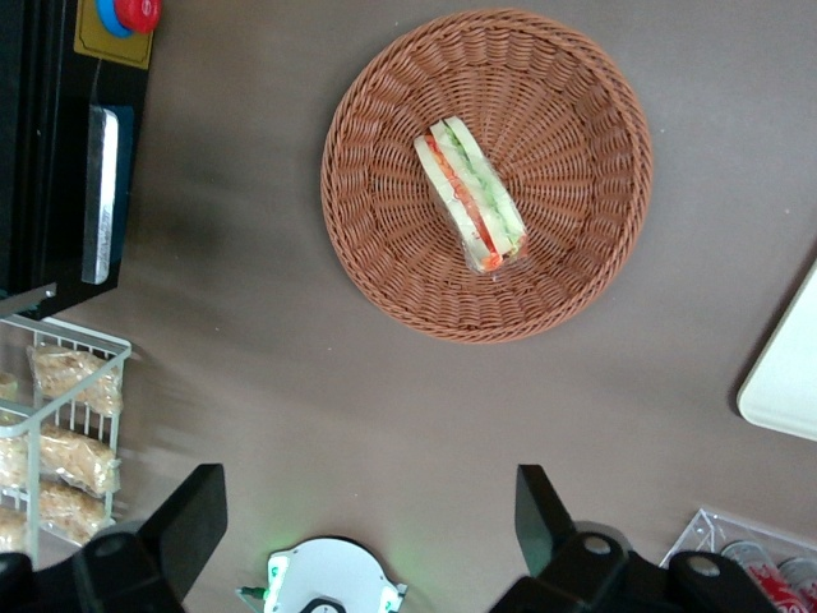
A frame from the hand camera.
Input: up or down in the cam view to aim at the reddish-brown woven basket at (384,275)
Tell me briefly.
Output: Direction: up.
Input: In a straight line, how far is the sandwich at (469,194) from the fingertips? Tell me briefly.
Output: Roughly 29.8 cm.
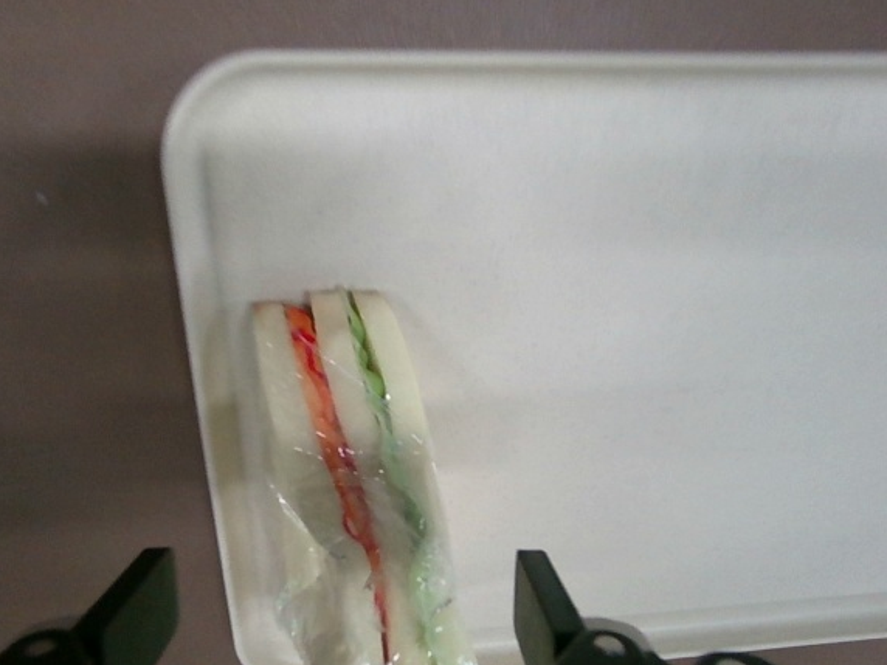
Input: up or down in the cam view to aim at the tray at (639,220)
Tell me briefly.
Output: Direction: up.
